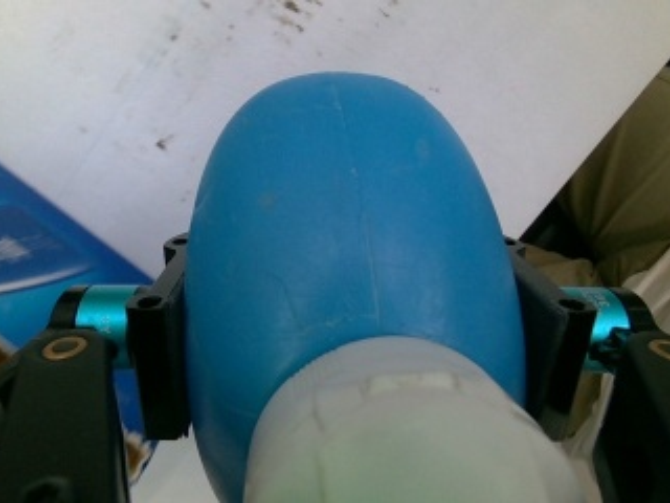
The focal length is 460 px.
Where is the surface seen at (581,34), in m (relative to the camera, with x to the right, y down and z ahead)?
(0.176, -0.156, 0.339)

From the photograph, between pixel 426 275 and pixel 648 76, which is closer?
pixel 426 275

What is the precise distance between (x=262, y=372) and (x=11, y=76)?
35.2 centimetres

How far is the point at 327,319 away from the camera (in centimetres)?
7.5

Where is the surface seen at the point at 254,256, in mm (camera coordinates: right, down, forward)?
(-14, 1, 79)

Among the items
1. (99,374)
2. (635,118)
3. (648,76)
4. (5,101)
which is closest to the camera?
(99,374)

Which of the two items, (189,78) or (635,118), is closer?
(189,78)

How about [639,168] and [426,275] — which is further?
[639,168]

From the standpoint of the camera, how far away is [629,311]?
0.09m

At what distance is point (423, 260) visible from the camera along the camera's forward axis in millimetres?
81

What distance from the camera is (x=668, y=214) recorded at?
1.594 ft

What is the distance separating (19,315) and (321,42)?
256 millimetres

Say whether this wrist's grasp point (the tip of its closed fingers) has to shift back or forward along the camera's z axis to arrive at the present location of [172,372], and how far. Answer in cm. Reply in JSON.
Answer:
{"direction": "back", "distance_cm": 2.9}

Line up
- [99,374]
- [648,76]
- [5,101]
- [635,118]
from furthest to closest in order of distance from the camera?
[635,118] → [648,76] → [5,101] → [99,374]

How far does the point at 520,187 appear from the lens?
353 millimetres

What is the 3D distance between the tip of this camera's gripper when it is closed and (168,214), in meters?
0.26

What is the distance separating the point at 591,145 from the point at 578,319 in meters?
0.32

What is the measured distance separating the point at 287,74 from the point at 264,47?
2.5cm

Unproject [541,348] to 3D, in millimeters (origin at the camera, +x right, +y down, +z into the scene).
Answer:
(38, 18, 88)

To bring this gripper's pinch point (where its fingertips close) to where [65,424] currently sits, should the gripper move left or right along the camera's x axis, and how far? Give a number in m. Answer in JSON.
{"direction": "left", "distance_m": 0.035}

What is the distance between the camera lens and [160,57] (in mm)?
315

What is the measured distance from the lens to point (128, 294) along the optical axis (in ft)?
0.29

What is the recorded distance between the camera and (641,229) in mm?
505

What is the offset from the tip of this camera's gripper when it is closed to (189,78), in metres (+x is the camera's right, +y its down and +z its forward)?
(-0.106, -0.126, 0.207)

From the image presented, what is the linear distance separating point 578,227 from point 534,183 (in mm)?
253

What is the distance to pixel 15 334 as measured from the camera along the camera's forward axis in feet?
0.60
